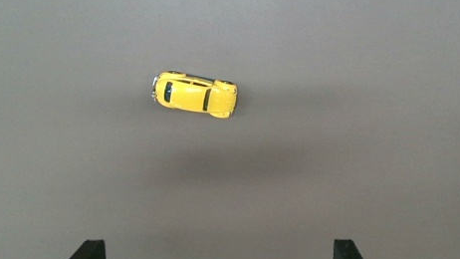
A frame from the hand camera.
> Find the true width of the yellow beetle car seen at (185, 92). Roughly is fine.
approximately 4 centimeters
